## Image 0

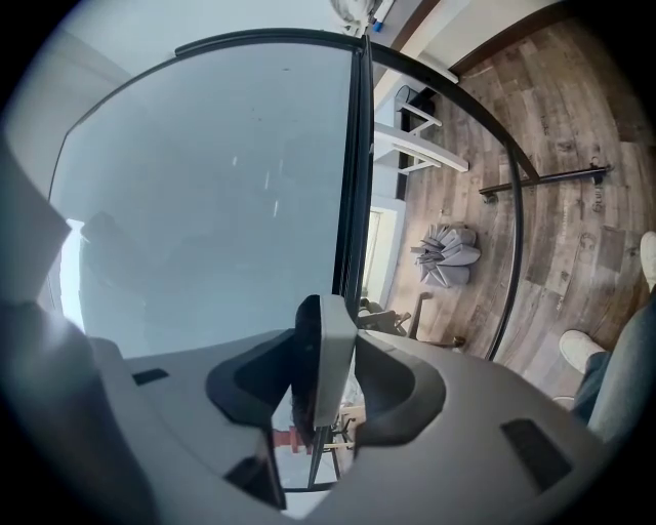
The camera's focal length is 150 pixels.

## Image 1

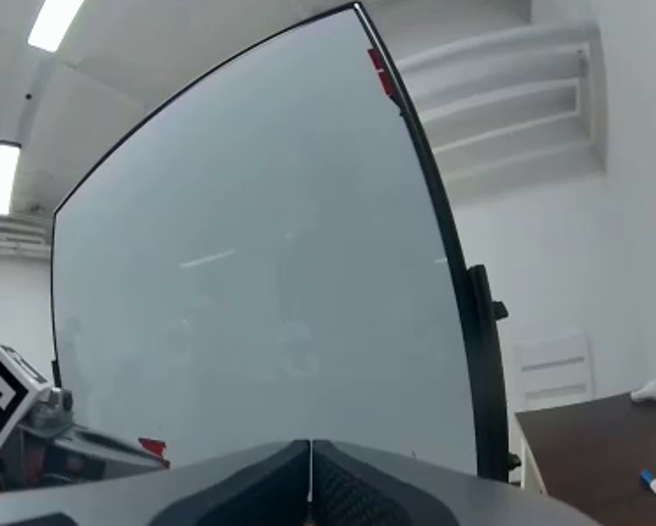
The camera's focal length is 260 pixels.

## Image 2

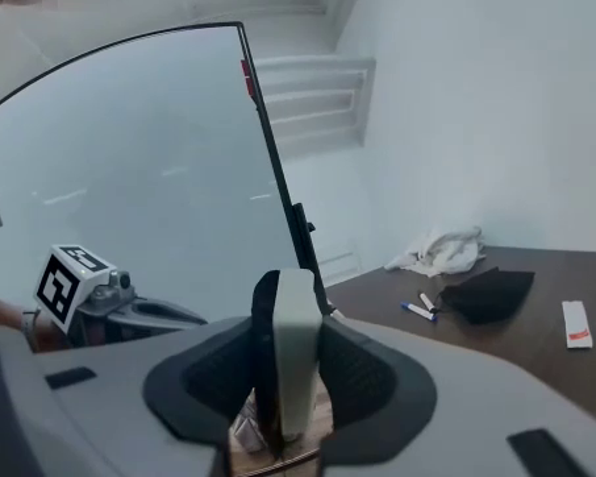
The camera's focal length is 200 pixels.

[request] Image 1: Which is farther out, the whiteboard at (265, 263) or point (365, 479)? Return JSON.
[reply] {"result": "whiteboard at (265, 263)"}
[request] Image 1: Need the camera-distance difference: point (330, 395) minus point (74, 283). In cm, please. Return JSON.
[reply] {"result_cm": -31.3}
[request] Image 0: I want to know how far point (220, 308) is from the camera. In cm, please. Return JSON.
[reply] {"result_cm": 14.4}
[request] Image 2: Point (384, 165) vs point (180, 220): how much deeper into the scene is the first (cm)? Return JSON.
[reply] {"result_cm": 101.8}
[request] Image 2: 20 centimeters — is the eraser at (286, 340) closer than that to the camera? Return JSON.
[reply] {"result": true}
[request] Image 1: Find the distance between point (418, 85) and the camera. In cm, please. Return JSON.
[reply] {"result_cm": 124.2}
